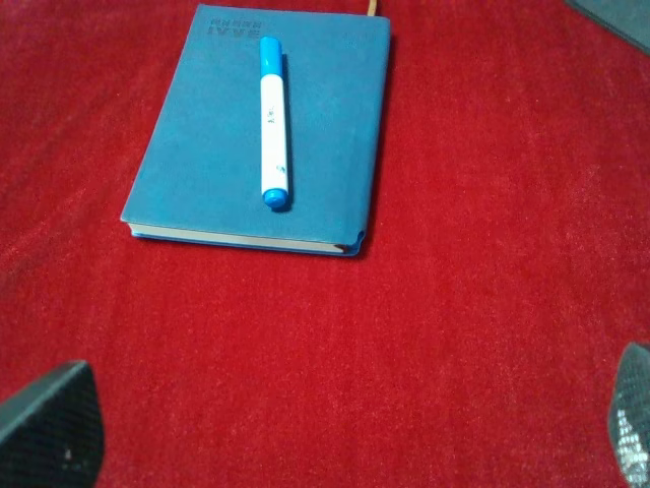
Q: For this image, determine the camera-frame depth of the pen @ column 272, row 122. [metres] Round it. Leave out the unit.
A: 0.40
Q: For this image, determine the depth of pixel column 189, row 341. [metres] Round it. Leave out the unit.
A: 0.36
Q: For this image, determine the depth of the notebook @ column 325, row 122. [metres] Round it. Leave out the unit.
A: 0.42
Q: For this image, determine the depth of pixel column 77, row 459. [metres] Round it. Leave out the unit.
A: 0.09
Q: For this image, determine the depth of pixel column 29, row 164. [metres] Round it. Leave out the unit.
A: 0.43
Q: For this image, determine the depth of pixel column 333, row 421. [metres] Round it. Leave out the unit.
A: 0.33
